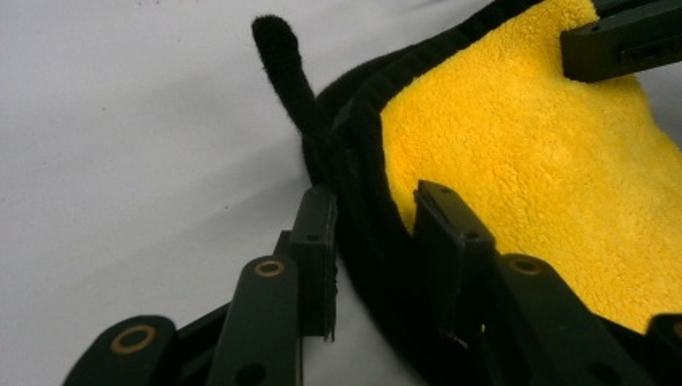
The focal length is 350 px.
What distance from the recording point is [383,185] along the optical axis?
99mm

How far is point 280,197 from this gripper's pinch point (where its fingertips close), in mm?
31

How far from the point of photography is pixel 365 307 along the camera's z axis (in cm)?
9.0

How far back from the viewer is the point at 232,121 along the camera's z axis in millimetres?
125

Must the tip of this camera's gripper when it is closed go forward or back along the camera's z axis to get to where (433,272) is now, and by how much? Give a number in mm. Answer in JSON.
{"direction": "back", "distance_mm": 30}

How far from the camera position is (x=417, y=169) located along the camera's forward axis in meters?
0.104

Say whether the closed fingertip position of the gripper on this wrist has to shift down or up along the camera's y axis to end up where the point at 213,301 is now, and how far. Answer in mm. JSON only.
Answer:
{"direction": "down", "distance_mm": 23}

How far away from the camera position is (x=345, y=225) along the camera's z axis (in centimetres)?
9.6

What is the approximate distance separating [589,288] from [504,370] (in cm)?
5.4

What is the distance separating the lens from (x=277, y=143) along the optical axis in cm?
12.5

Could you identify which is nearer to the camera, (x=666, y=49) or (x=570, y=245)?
(x=570, y=245)

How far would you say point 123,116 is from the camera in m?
0.117

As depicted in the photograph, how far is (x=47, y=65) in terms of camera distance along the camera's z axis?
119 millimetres

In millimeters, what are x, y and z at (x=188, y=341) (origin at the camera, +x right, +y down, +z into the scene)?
(-27, 26, 62)

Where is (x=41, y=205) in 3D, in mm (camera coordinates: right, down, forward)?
(-87, 3, 100)

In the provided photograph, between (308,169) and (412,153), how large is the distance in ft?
0.112

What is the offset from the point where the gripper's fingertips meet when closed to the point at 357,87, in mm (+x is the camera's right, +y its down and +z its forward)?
(-4, -44, 7)

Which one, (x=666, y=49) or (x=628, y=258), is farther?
(x=666, y=49)

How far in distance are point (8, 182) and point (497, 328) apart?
13.4 cm

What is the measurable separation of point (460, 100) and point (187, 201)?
0.096 m

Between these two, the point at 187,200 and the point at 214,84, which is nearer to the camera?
the point at 187,200

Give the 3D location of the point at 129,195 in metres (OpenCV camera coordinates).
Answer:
(-0.065, 0.001, 0.106)

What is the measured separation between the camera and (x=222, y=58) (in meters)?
0.136

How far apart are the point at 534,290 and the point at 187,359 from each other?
0.208ft

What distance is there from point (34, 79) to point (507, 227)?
0.519 ft
